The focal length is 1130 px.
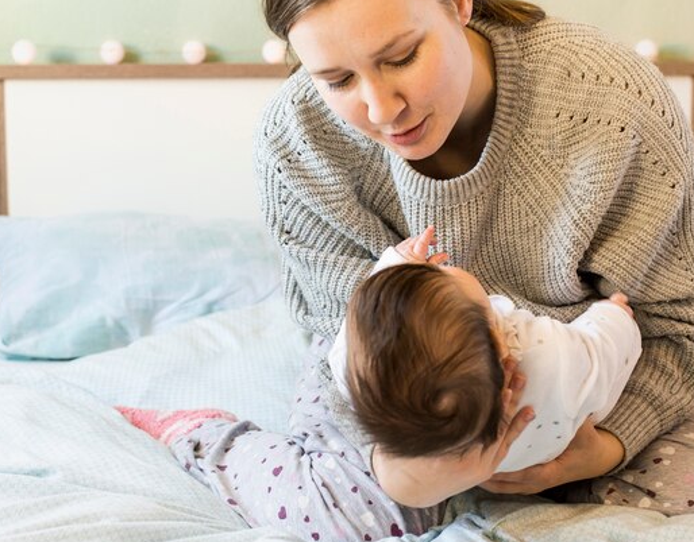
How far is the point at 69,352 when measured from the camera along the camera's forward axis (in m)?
2.22

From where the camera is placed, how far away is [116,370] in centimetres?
187

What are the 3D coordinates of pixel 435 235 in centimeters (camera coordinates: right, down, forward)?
(11, -5, 145)

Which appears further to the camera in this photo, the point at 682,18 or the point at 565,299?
the point at 682,18

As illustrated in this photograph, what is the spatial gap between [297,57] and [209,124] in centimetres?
125

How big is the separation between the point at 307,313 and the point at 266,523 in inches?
15.3

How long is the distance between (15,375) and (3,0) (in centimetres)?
120

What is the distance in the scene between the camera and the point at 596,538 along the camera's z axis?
1199 millimetres

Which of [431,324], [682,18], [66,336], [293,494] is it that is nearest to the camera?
[431,324]

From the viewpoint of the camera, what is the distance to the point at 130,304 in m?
2.25

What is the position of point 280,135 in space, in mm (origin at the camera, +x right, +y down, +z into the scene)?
(-90, -183, 1527)

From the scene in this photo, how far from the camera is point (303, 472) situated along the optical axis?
1.38 meters

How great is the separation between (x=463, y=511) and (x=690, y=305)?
40cm

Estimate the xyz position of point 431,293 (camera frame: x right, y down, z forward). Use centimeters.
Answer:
(8, 2, 110)

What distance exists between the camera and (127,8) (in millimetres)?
2642

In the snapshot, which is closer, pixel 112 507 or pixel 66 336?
pixel 112 507

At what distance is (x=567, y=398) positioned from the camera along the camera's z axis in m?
1.20

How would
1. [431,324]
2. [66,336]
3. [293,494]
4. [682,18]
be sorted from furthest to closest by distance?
[682,18], [66,336], [293,494], [431,324]

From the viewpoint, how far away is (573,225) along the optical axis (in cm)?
140

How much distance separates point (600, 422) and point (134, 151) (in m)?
1.54

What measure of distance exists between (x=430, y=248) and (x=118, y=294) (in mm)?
967

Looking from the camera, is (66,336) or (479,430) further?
(66,336)

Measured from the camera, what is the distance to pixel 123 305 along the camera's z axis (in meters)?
2.24
